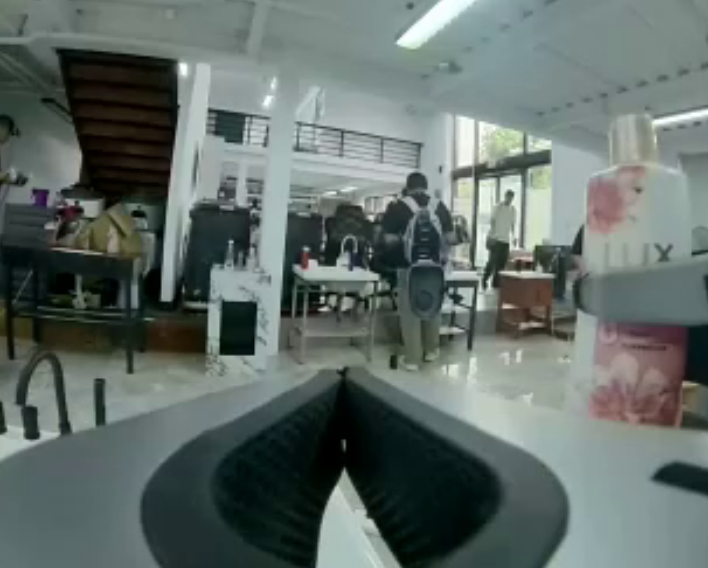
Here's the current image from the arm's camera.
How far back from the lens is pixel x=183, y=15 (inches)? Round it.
Close to 88 in.
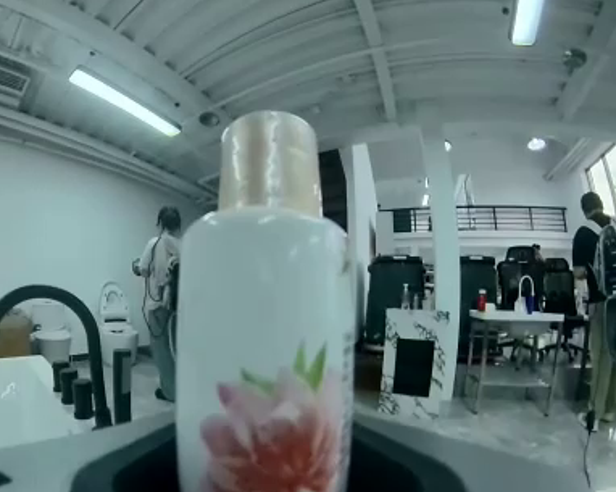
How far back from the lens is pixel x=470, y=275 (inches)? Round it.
Close to 87 in.
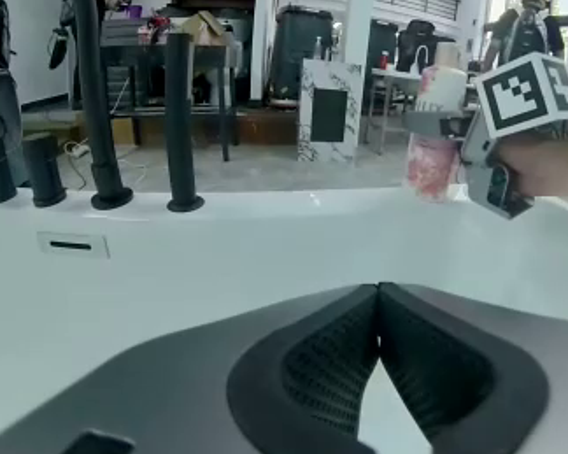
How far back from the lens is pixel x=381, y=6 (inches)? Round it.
Close to 222 in.
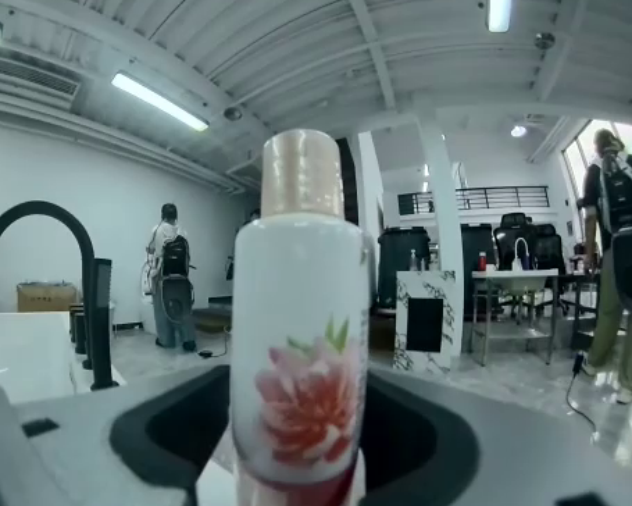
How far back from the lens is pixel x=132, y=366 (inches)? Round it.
Close to 50 in.
